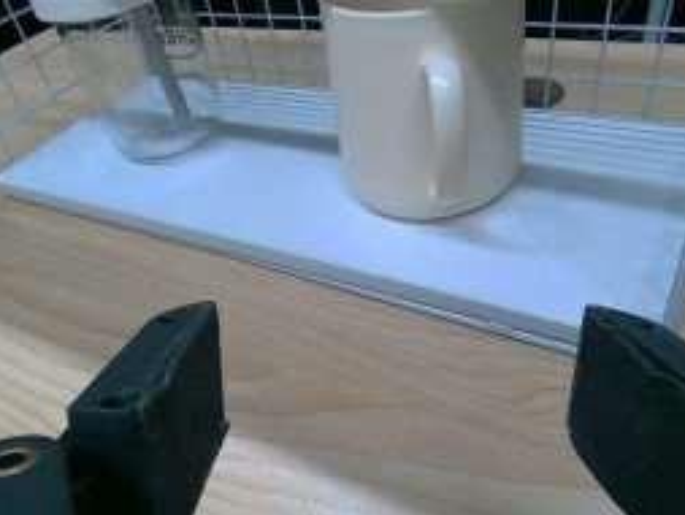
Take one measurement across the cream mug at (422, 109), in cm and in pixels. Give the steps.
Actual size ≈ 7.6 cm
Opposite edges: (337, 109), (521, 109)
Apparent size = 521 - 337 = 184 px
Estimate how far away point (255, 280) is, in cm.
28.5
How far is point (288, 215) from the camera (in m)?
0.289
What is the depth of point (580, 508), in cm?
18.3
